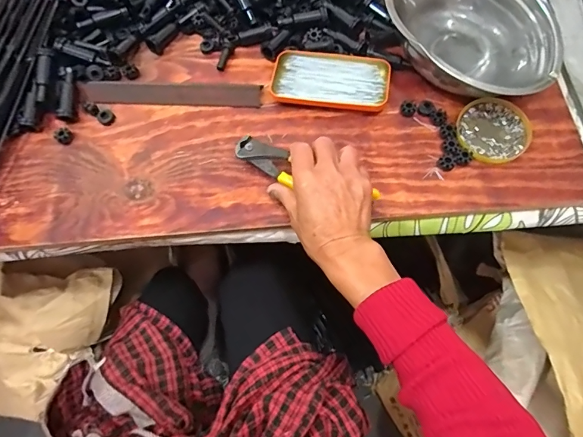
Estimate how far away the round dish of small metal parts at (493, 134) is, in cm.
48.0
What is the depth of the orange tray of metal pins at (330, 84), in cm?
51.0
